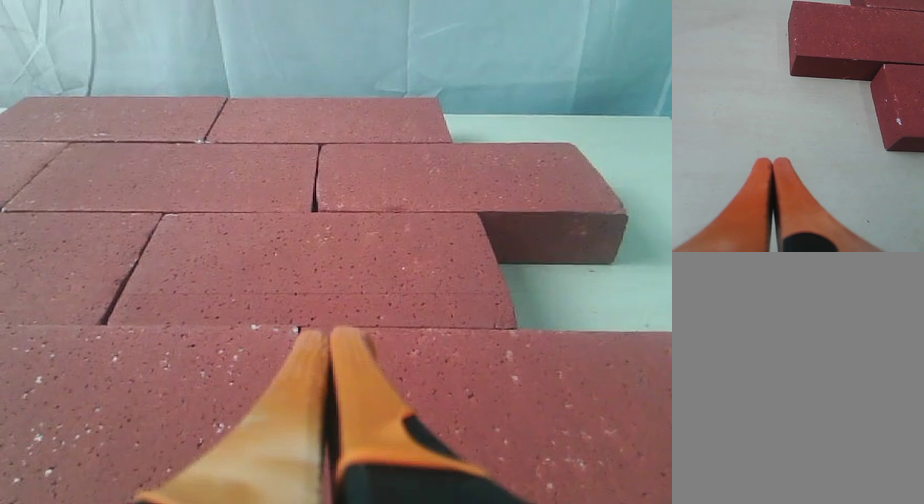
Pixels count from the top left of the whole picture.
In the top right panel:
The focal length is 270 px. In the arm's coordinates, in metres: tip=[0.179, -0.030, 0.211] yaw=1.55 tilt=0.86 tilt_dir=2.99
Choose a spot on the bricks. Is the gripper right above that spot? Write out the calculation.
Bricks: at (858, 36)
Where the gripper would land: (740, 224)
Offset right in the picture ≈ 0.166 m
Offset up in the picture ≈ 0.269 m
Picture right, in the arm's axes = (cos(yaw), sin(yaw)) = (cos(1.55), sin(1.55)) = (0.021, 1.000)
Picture up, in the arm's axes = (-sin(yaw), cos(yaw)) = (-1.000, 0.021)
Move = offset right · picture right + offset up · picture up = 0.166 · (0.021, 1.000) + 0.269 · (-1.000, 0.021) = (-0.266, 0.172) m
New position = tip + move = (0.179, -0.030) + (-0.266, 0.172) = (-0.087, 0.142) m
Distance to move = √((-0.266)² + 0.172²) = 0.317 m
Lined up (within 0.02 m)? 0.317 ≥ 0.02, so no
